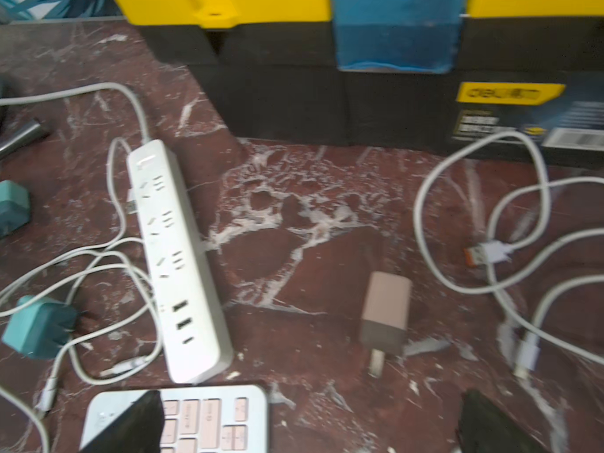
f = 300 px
### What left-right shift would put the TCP in line with the pink charger at pixel x=385, y=312? Use m. Format: JSON Use signs: + is right.
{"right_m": 0.047}

### What forward distance along the approach axis separates the fingertips from the pink charger at pixel x=385, y=312? Use m. Format: JSON
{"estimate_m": 0.086}

